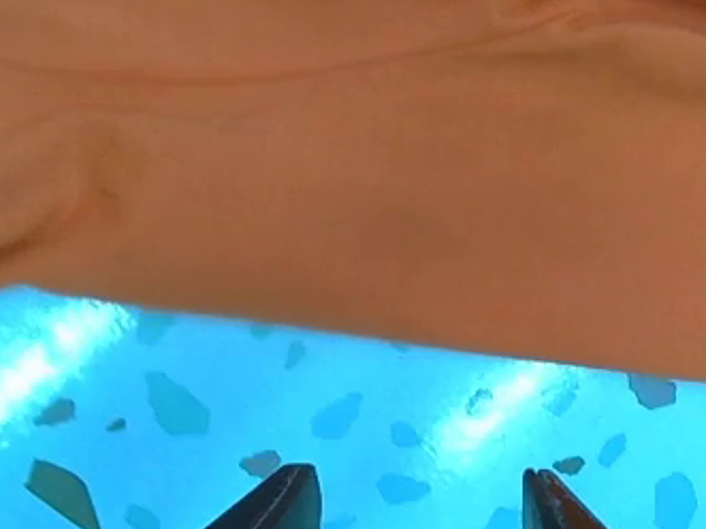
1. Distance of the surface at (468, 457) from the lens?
About 24.3 cm
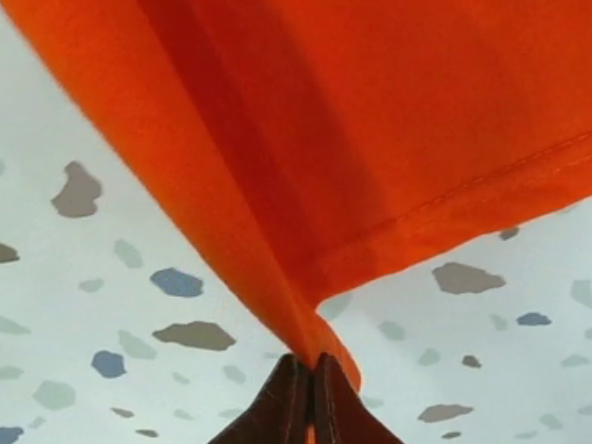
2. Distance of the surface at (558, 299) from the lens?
About 19.9 cm
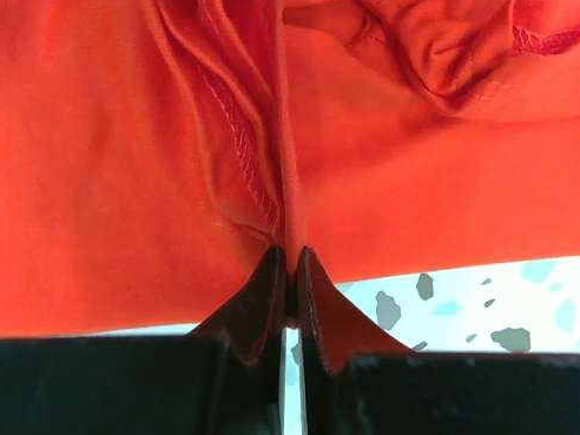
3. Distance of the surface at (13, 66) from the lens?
About 14.4 cm
